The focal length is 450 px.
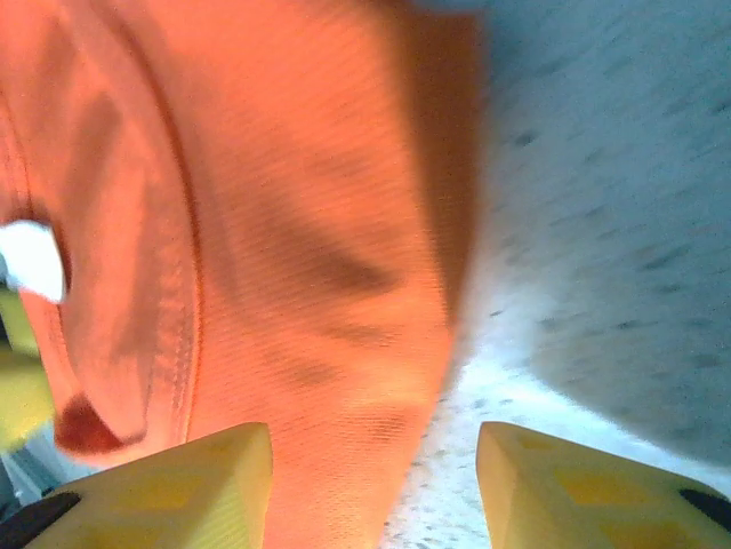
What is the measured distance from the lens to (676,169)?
2.91 inches

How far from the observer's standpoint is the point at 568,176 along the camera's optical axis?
8.4 cm

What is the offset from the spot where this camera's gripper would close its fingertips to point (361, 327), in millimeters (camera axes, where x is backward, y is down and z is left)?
(-17, -23, 3)

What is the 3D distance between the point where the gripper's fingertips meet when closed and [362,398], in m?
0.027

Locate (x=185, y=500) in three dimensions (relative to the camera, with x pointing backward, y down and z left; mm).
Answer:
(-64, 32, 26)

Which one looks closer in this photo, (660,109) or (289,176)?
(660,109)

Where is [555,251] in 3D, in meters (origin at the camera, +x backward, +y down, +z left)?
(-0.090, -0.006, -0.038)

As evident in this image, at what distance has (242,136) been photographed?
0.105 metres

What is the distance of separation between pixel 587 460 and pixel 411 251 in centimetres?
5.3

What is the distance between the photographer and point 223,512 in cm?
6.6

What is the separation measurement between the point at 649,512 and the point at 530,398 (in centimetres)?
4.6

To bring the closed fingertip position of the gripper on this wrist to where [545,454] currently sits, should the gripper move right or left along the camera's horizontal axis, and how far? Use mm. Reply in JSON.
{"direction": "right", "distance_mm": 28}

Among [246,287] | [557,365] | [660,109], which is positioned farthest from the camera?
[246,287]

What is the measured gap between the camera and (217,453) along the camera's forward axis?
0.076 metres

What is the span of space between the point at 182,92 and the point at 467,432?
0.370 feet

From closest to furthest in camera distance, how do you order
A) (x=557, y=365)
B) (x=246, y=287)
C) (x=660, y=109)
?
(x=660, y=109) < (x=557, y=365) < (x=246, y=287)

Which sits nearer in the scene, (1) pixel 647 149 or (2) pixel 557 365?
(1) pixel 647 149

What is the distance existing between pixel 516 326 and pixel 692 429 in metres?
0.038

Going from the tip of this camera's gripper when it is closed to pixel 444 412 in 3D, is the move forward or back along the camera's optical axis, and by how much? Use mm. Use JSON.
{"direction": "forward", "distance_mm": 28}

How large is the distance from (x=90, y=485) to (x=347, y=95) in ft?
0.269

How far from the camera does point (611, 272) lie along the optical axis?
3.35 inches

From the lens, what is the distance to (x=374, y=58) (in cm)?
8.7

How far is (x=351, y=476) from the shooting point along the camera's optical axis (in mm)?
132

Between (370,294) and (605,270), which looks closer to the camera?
(605,270)

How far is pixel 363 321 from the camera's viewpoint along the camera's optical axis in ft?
0.359

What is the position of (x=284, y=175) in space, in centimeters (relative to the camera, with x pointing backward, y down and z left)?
(-10.3, -2.4, 1.9)
